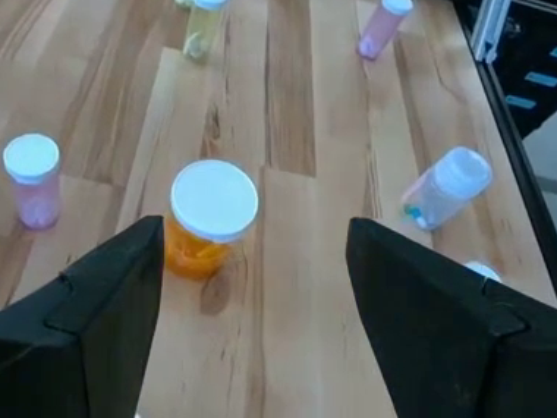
Which side of the photo, top or bottom, should a crop start from so that the pale yellow bottle at pixel (205, 21) disappears before the small pink bottle at pixel (31, 178)?
1: bottom
2: top
2
With two side-by-side cameras at this spot, which would have the smaller pixel offset between views: the orange bottle at pixel (211, 219) or the pale yellow bottle at pixel (205, 21)?
1: the pale yellow bottle
2: the orange bottle
1
On a slide of this picture viewed from its printed side, which way from the small pink bottle at pixel (31, 178) is the pale yellow bottle at pixel (205, 21), right or left?
1: left
2: right
2
Which side of the small pink bottle at pixel (31, 178), left or right from the camera's view, is farther from the pale yellow bottle at pixel (205, 21) for a hand to reach in?
1: left
2: right
1
If the robot collected items in top-down order as shown in the photo, which of the small pink bottle at pixel (31, 178) or the pale yellow bottle at pixel (205, 21) would be collected earlier?
1: the pale yellow bottle
2: the small pink bottle
1
Seen through the front of a slide of this image, which side holds the whitish-blue bottle at pixel (446, 188), right or left?
1: right
2: left
1
